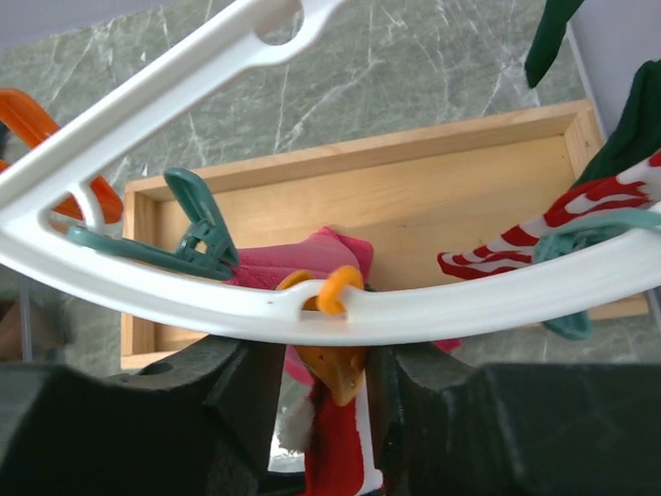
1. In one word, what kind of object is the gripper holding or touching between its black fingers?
Clip
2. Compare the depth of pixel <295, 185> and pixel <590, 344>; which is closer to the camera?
pixel <590, 344>
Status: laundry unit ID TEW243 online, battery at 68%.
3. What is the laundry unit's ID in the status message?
TEW243
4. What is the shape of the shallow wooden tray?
Rectangular
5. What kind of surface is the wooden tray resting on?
The wooden tray is on a grey marble-patterned surface.
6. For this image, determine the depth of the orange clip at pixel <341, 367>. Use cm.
11.9
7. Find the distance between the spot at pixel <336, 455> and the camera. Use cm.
14.7
